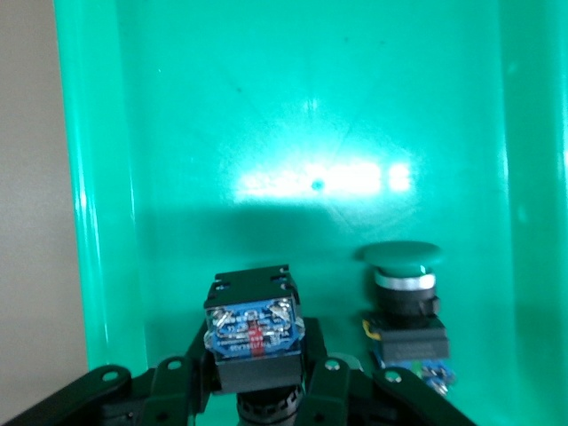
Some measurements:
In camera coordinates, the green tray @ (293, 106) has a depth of 7.6 inches.
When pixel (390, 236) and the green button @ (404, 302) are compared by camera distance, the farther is pixel (390, 236).
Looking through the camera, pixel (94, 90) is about 7.2 inches away.
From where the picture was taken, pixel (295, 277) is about 7.7 inches away.
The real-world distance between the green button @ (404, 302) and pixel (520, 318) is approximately 3.1 inches.
